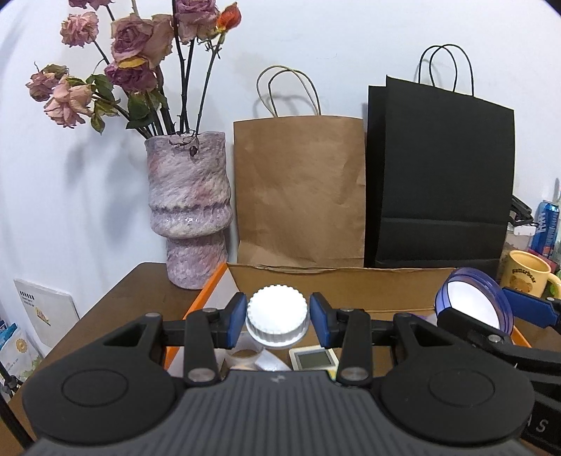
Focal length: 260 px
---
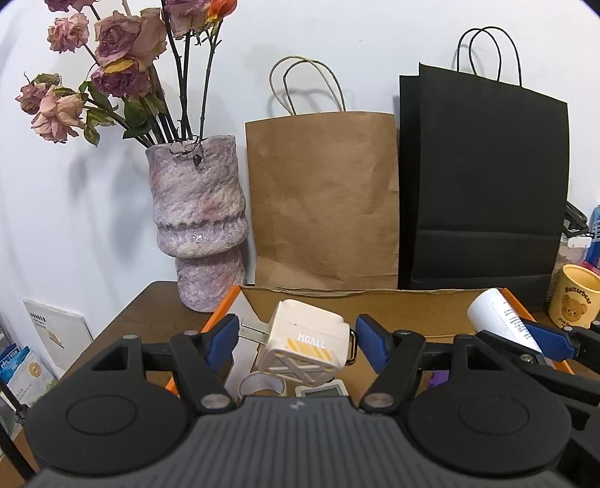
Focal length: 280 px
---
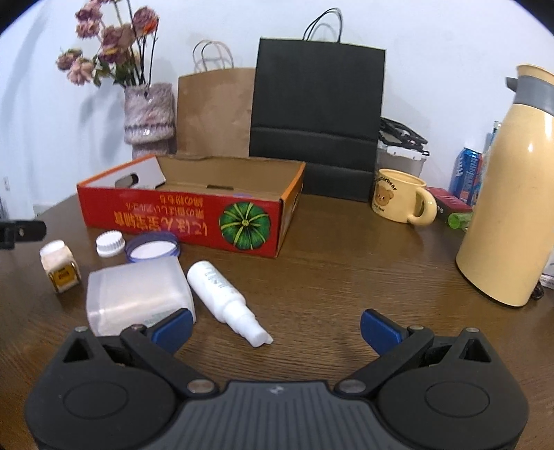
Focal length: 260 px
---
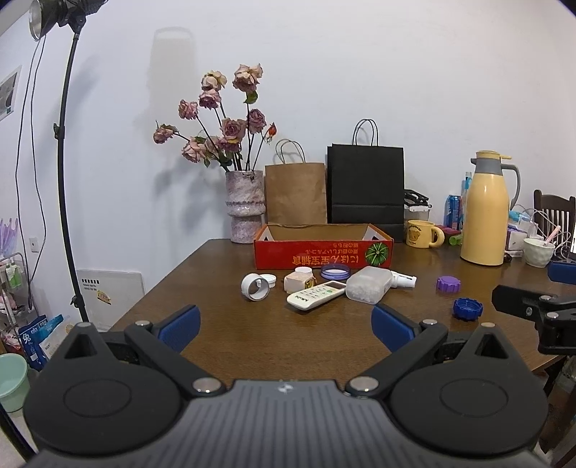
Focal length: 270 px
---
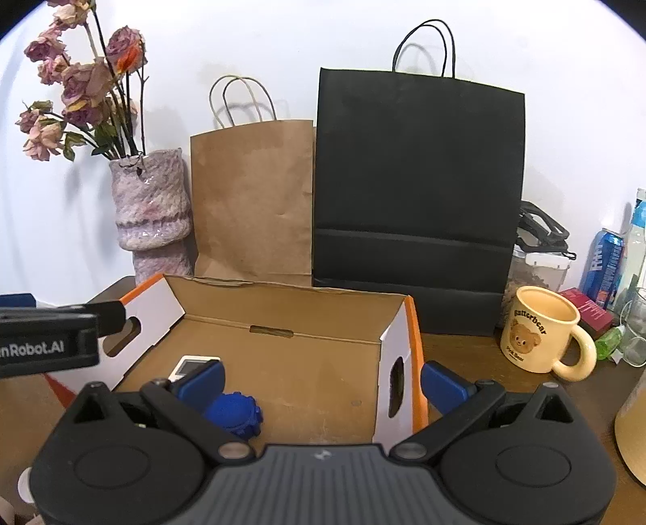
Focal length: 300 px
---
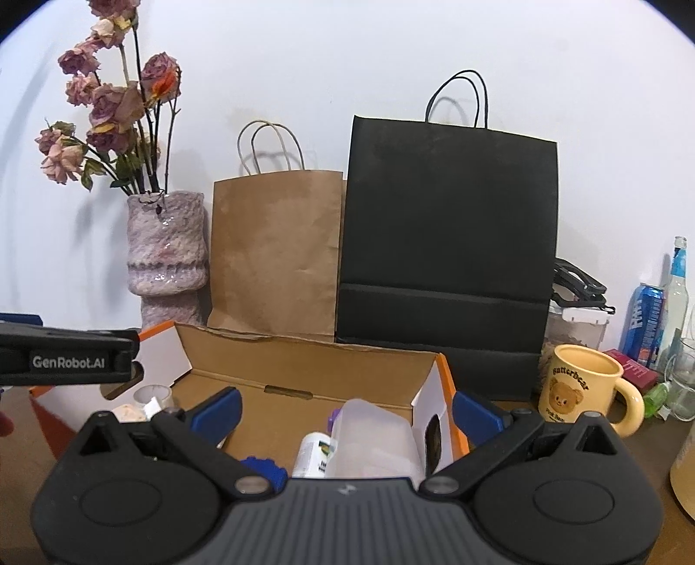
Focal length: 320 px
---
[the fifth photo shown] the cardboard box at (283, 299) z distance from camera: 36 cm
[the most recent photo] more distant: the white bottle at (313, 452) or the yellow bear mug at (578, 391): the yellow bear mug
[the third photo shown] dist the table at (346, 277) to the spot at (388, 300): 5 cm
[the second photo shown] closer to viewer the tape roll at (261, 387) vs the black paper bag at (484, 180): the tape roll
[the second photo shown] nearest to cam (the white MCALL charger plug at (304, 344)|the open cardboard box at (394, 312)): the white MCALL charger plug
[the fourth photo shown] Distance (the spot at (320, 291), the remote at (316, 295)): 2 cm
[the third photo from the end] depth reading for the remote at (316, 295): 44 cm
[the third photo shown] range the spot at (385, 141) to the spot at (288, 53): 26 cm
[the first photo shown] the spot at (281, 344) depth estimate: 13 cm
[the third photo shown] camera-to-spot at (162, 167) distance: 50 cm
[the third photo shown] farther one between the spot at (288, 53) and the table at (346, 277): the spot at (288, 53)
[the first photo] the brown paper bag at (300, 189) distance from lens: 38 cm
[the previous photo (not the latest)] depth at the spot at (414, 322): 27 cm
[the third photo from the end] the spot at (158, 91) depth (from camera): 87 cm
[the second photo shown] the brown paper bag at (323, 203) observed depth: 36 cm
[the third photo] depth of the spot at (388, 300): 24 cm
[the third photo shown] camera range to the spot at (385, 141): 43 cm
